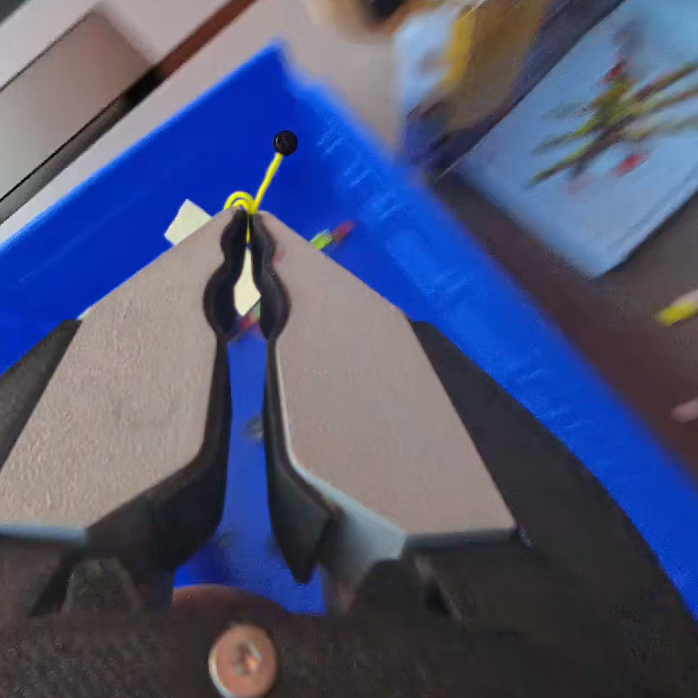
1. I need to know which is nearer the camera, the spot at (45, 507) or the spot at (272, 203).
The spot at (45, 507)
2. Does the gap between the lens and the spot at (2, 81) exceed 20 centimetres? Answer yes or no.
Yes
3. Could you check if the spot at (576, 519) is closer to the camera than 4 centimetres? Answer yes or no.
No
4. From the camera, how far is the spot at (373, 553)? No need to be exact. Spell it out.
Seven centimetres
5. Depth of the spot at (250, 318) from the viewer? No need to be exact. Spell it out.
Thirty-four centimetres
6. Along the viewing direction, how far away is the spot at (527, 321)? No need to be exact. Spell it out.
Twenty-two centimetres
